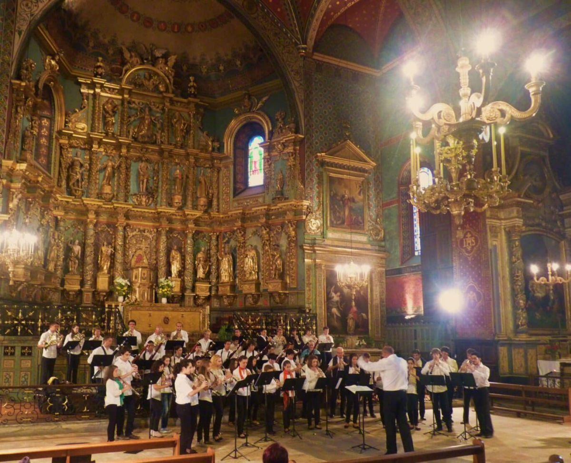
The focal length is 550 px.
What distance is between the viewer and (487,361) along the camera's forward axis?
609 inches

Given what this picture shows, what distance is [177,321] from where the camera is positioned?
1959 centimetres

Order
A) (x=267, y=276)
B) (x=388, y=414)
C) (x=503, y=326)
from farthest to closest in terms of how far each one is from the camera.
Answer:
(x=267, y=276)
(x=503, y=326)
(x=388, y=414)

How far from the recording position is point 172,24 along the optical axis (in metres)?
23.0

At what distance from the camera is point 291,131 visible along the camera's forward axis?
69.1 feet

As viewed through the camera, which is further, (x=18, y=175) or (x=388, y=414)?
(x=18, y=175)

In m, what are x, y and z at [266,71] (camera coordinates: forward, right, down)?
(22.38, -0.78, -6.44)

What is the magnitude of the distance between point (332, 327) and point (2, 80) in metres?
13.3

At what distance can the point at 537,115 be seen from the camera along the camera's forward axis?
16969mm

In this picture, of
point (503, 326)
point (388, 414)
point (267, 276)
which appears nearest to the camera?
point (388, 414)

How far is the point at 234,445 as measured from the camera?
9.98 metres

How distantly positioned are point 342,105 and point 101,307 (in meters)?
11.9

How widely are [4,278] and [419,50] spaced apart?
15536 mm

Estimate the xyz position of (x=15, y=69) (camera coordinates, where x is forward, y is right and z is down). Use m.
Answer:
(16.50, -8.04, -4.82)

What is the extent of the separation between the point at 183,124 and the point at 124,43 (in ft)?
12.9

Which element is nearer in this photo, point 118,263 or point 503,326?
point 503,326

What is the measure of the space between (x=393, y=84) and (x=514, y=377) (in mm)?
12675

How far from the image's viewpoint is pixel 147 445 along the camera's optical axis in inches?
242

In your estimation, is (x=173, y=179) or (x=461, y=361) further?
(x=173, y=179)

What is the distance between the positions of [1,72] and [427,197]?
518 inches

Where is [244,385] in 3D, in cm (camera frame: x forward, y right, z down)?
(976, -72, 271)

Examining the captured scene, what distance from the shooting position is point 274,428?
39.7 ft

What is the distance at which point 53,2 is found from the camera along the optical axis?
683 inches
